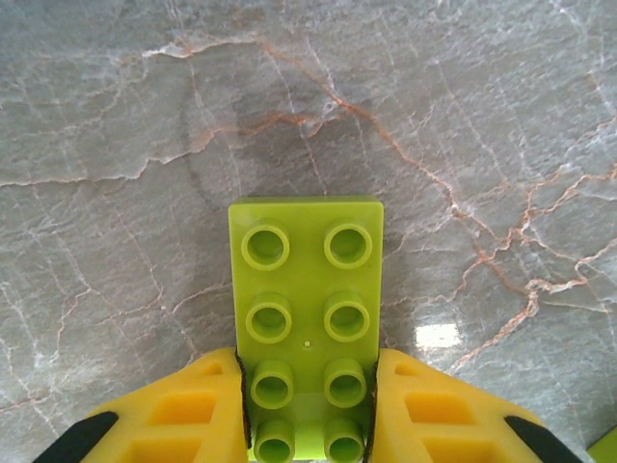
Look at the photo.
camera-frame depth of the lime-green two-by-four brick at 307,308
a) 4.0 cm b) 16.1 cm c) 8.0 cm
c
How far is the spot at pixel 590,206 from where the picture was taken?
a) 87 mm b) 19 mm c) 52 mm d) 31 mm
a
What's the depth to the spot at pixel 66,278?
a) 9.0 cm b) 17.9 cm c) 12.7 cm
a
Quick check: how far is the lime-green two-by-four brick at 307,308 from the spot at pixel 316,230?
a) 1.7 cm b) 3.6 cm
a
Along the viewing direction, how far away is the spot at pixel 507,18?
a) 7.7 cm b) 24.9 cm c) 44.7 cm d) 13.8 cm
a
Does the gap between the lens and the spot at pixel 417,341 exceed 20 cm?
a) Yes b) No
b
